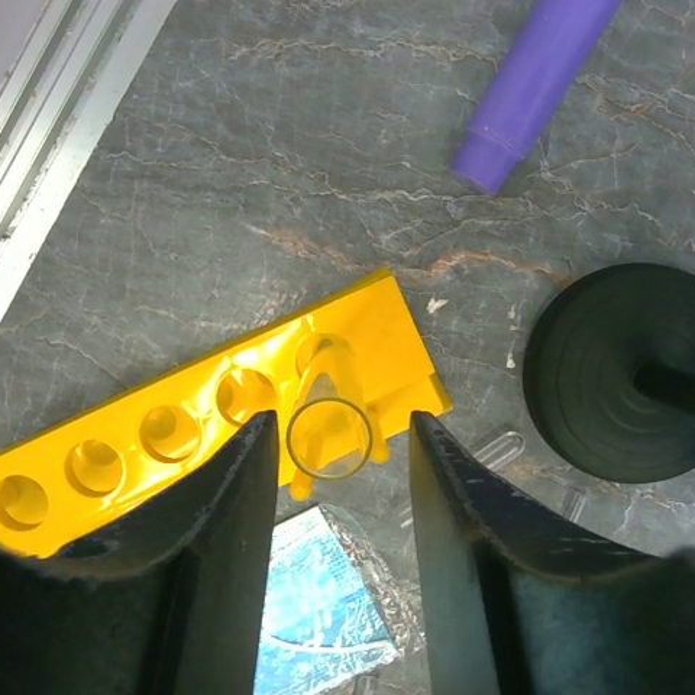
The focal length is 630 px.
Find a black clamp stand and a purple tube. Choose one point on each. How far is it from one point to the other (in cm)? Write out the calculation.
Black clamp stand: at (637, 354), depth ≈ 29.7 cm
Purple tube: at (561, 32), depth ≈ 27.2 cm
Gap in the image plane ≈ 14.8 cm
Depth gap = 29.7 - 27.2 = 2.5 cm
Total distance = sqrt(gap in the image plane^2 + depth gap^2) = sqrt(14.8^2 + 2.5^2) = 15.0 cm
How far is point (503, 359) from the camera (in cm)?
31.6
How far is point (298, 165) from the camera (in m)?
0.31
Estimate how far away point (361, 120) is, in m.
0.30
